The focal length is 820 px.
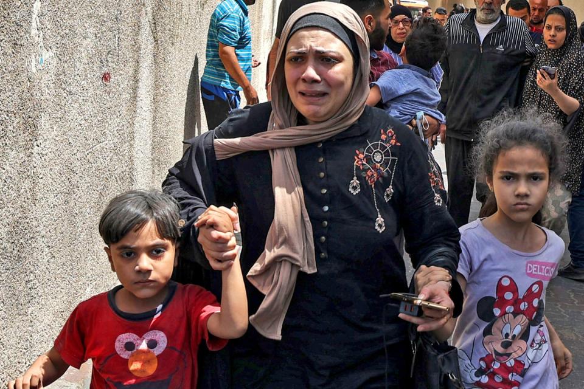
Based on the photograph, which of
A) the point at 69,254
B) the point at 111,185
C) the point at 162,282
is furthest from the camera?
the point at 111,185

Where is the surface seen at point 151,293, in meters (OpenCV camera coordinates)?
(-0.43, 0.30, 2.49)

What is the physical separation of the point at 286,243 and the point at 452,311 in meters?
0.56

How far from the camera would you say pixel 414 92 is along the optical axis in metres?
4.44

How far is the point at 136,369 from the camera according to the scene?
247 cm

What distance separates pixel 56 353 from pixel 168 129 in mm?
3406

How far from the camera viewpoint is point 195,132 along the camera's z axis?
7.11 meters

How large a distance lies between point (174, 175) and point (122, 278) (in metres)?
0.46

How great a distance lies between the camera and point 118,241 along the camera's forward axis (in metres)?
2.50

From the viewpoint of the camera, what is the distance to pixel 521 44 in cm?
627

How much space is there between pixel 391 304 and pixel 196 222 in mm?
678

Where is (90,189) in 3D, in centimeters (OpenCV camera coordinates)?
(-97, -2, 394)

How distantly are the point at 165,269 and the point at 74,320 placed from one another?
32 cm

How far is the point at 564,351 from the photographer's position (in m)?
3.10

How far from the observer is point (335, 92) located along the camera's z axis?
8.59ft

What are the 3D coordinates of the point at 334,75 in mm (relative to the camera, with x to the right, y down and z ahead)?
(137, -379, 2600)

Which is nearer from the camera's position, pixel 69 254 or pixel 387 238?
pixel 387 238

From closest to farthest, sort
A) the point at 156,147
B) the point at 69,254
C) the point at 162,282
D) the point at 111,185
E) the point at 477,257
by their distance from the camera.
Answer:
the point at 162,282
the point at 477,257
the point at 69,254
the point at 111,185
the point at 156,147

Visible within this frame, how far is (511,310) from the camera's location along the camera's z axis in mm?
2955

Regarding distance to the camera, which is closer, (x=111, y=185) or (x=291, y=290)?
(x=291, y=290)

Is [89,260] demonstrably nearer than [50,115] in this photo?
No

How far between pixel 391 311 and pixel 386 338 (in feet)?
0.29

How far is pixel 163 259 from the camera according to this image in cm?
254
